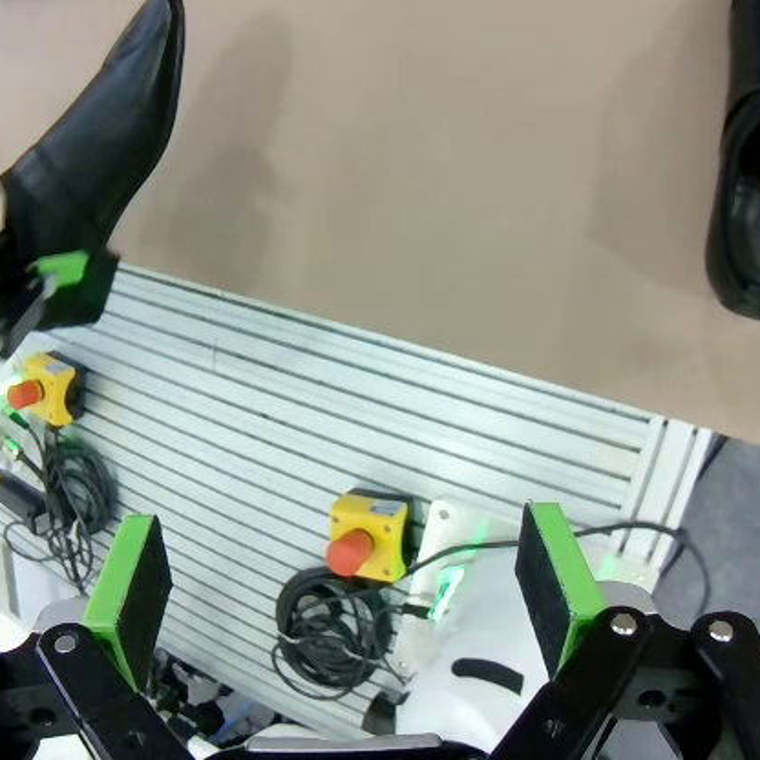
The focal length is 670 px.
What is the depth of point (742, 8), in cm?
31.8
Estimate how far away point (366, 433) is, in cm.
69.1
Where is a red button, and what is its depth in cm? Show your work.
Position in the image: (351, 548)
Endpoints: (332, 570), (368, 533)
Apparent span = sqrt((368 - 332)^2 + (570 - 533)^2) = 52 px
True span: about 5.0 cm
Depth = focal length * true span / apparent span = 670 * 5.0 / 52 = 64.4 cm
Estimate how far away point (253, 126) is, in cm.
53.0
